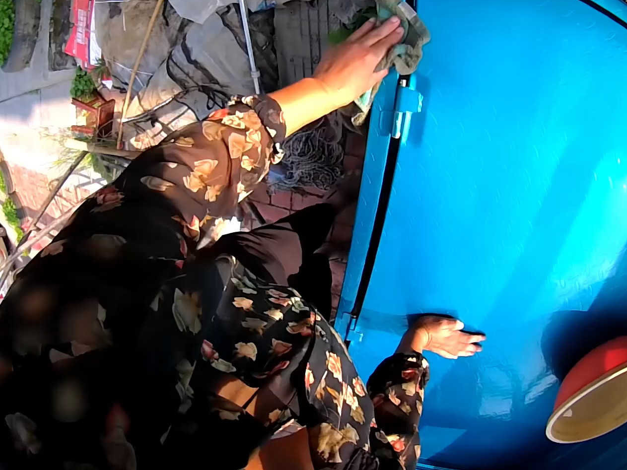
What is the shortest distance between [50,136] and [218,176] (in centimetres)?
196.4

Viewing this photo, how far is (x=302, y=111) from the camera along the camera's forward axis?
366mm

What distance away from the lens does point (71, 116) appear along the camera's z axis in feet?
4.42

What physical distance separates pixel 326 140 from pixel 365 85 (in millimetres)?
733

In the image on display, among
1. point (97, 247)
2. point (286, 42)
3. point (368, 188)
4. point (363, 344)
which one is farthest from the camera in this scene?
point (286, 42)

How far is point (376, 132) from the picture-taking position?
18.18 inches

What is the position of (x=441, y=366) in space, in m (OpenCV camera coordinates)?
(0.315, 0.316, 0.647)

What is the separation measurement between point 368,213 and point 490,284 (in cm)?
26.9

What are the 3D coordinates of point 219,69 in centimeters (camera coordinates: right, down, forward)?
(-31.1, -56.8, 90.1)

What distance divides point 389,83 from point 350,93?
0.266 feet

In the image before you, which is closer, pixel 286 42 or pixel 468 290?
pixel 468 290

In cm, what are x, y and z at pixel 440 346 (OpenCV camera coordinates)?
(27.6, 23.8, 58.8)

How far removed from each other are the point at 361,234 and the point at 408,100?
0.857 ft

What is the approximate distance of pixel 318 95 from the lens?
1.206ft

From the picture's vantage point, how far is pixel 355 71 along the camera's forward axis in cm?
35.5

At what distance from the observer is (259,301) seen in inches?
11.81

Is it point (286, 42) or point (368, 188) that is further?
point (286, 42)

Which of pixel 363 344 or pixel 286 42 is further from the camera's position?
pixel 286 42

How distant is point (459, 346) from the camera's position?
0.57 meters

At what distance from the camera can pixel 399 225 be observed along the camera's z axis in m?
0.51

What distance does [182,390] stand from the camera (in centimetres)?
12.6

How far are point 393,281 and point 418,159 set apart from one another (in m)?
0.25

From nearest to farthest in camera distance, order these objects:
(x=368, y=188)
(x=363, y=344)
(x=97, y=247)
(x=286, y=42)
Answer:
(x=97, y=247) < (x=368, y=188) < (x=363, y=344) < (x=286, y=42)
